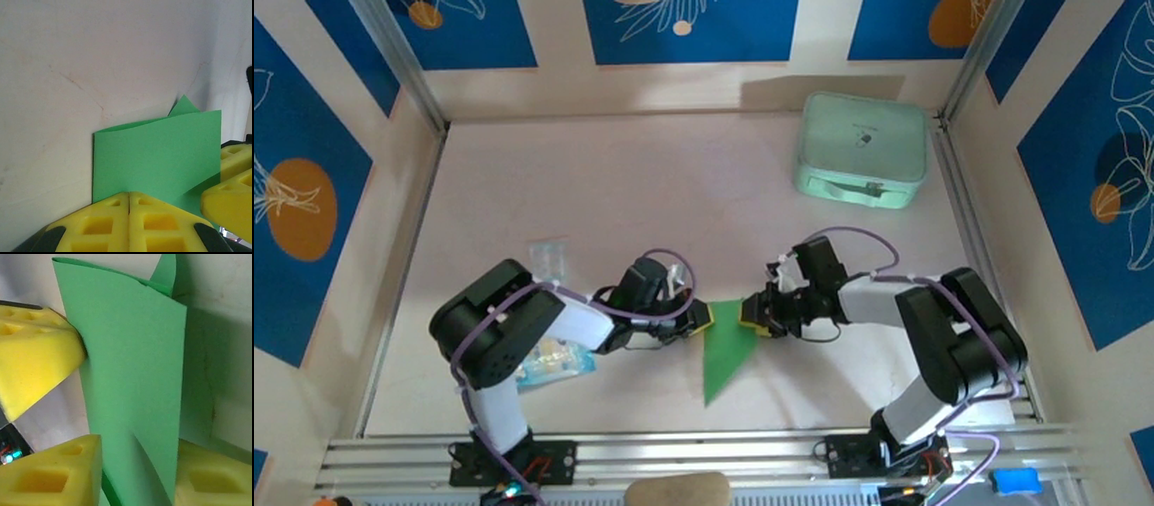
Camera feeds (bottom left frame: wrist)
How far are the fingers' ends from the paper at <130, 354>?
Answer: 30 mm.
